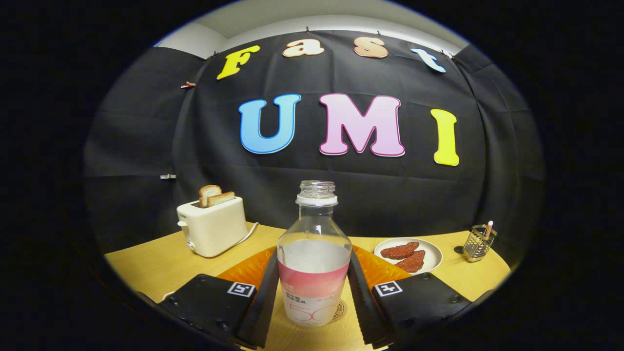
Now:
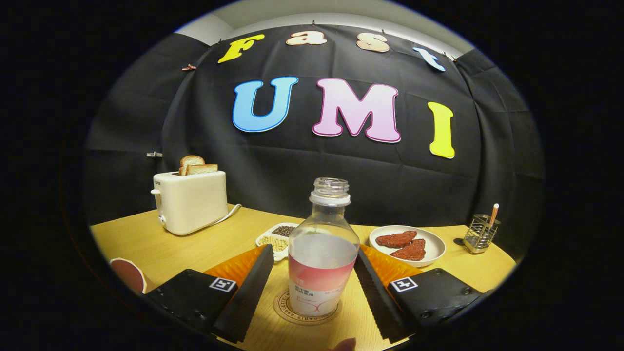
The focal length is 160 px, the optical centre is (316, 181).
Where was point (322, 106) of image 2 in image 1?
[327, 124]
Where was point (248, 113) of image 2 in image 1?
[255, 135]
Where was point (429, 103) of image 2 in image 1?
[432, 110]
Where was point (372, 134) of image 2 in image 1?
[377, 149]
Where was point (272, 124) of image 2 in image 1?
[281, 145]
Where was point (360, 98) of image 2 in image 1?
[363, 113]
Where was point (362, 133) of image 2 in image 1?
[367, 149]
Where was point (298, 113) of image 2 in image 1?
[304, 133]
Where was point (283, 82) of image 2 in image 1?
[286, 100]
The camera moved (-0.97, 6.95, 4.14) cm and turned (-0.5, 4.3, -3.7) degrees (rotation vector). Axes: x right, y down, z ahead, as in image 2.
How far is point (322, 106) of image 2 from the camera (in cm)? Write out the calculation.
Match in image 1: (327, 124)
Lens distortion: too large to triangulate
Depth by eye ≈ 54.4 cm
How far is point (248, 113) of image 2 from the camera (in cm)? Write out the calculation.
Match in image 1: (255, 135)
Lens distortion: too large to triangulate
Depth by eye ≈ 57.9 cm
